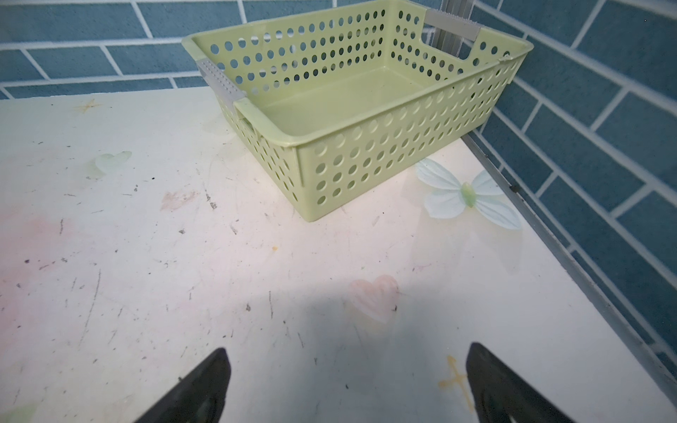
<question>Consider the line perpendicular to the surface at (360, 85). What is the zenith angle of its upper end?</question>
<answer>1°</answer>
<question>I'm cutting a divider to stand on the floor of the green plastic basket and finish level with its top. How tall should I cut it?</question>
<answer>3.2 inches</answer>
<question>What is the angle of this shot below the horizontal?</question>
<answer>50°</answer>
